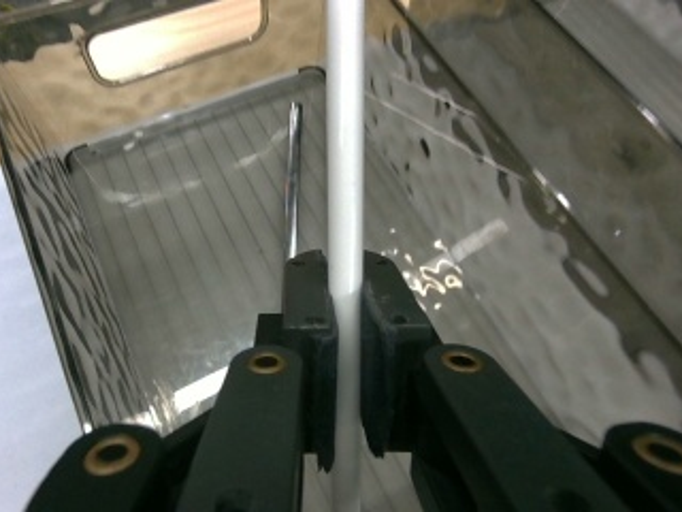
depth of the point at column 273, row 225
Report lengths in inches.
around 8.6 inches
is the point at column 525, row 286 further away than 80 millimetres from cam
yes
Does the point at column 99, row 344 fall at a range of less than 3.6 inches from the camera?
no
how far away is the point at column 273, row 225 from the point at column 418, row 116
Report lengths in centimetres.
around 8.1 centimetres
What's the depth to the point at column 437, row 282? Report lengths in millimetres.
around 217 millimetres
